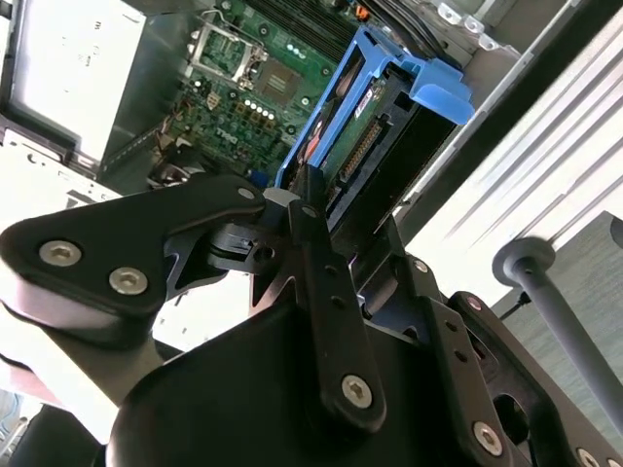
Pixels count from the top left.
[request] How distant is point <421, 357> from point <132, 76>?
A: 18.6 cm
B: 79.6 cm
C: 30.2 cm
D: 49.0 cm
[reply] C: 30.2 cm
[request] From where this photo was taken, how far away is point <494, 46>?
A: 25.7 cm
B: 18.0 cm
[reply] A: 25.7 cm
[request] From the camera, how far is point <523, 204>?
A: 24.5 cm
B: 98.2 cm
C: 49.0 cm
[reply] C: 49.0 cm
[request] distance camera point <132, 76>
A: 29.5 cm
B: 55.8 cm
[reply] A: 29.5 cm
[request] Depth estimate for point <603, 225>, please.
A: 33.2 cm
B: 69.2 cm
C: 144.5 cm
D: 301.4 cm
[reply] C: 144.5 cm
